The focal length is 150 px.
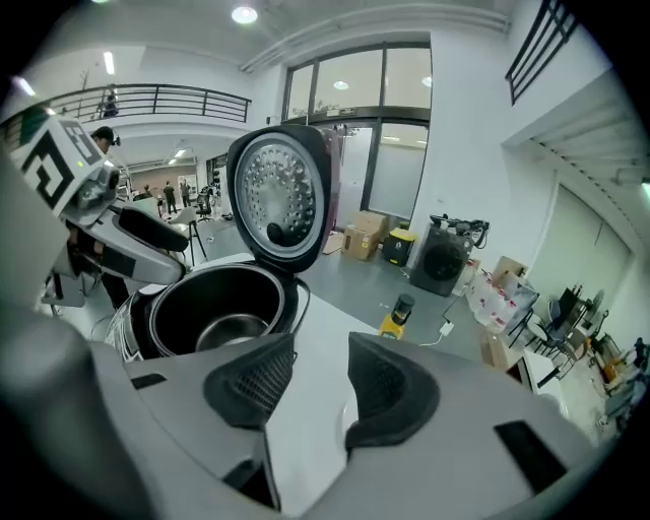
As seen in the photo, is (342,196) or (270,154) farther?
(342,196)

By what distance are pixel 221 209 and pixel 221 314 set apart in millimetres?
5401

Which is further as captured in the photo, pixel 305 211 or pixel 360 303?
pixel 360 303

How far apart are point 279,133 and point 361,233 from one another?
226.4cm

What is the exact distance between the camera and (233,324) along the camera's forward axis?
33.4 cm

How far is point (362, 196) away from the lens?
2.96 meters

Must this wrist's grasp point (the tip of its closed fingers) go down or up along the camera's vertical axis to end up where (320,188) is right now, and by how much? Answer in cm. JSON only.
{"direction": "up", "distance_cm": 15.0}

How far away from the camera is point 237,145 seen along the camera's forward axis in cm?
23.6

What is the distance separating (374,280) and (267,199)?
6.456ft

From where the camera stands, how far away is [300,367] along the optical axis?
317mm

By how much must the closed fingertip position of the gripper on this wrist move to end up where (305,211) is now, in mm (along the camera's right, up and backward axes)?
(-22, 128, -141)

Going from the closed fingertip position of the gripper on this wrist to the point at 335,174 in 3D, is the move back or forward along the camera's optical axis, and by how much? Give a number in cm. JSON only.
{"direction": "forward", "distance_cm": 8.5}

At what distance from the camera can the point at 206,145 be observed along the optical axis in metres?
3.40

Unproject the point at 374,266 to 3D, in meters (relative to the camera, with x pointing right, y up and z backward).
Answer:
(0.814, -0.155, -2.349)

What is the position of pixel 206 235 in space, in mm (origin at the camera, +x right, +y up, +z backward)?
(-2539, 475, -2880)

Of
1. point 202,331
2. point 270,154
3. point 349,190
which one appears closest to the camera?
point 270,154

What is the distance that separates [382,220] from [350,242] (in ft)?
2.27

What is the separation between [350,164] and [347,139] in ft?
1.73

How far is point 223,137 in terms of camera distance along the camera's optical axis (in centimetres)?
304.8

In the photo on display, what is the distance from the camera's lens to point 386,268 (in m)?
2.33

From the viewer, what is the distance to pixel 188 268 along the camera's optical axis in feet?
1.58

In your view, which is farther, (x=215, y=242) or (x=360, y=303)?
(x=215, y=242)

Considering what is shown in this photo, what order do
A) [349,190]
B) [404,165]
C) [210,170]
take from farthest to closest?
1. [210,170]
2. [349,190]
3. [404,165]

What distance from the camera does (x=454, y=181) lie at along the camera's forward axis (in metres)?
1.78

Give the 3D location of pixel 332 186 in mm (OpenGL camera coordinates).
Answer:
(13, 95, -196)

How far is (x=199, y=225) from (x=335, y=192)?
4.64 metres

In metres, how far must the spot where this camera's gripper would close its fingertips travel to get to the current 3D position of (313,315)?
0.38
